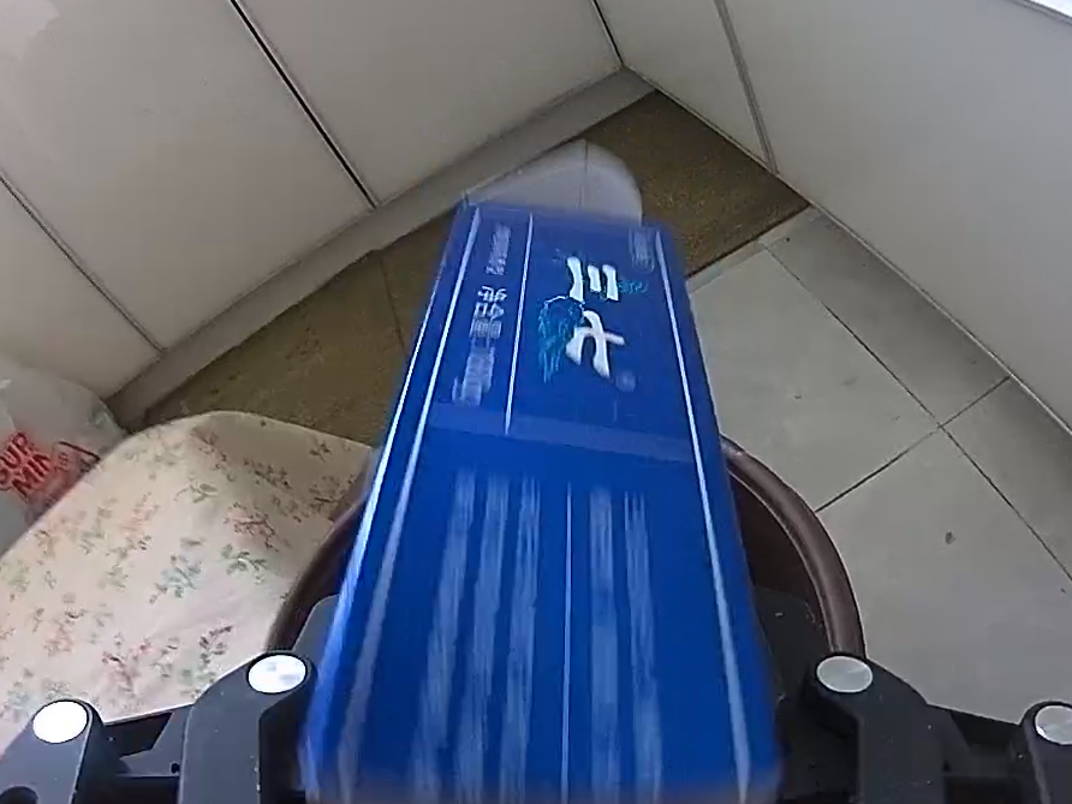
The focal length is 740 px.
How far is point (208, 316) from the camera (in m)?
1.01
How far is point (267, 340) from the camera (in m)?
1.06
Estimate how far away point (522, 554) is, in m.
0.09
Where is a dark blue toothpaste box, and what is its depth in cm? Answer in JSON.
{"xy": [541, 704], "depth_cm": 7.1}
